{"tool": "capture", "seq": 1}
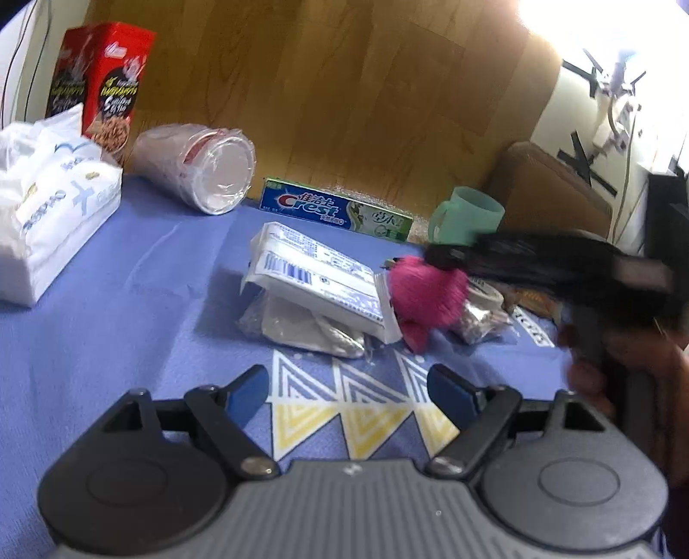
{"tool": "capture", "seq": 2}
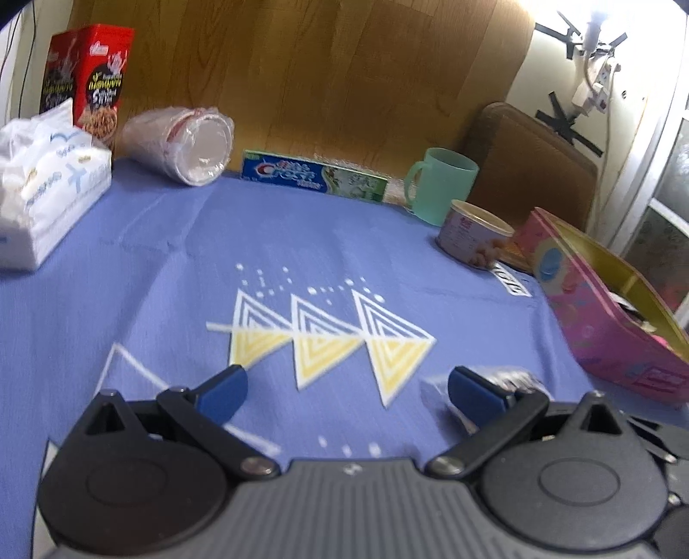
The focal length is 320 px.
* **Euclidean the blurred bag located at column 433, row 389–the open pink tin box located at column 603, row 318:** 19 centimeters
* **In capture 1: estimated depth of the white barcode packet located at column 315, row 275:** 19 centimeters
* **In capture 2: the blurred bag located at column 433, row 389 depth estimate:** 18 centimeters
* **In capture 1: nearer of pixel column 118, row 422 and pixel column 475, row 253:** pixel column 118, row 422
